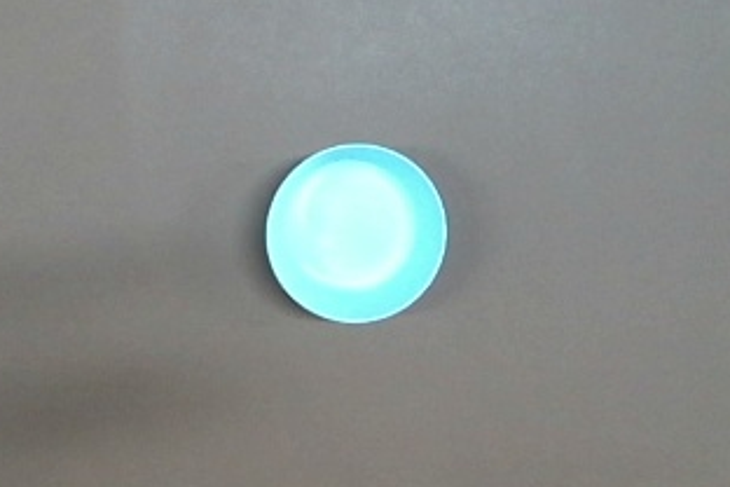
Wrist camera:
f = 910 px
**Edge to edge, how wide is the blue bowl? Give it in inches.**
Roughly 4.8 inches.

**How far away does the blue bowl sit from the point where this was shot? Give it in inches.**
Roughly 25.1 inches.

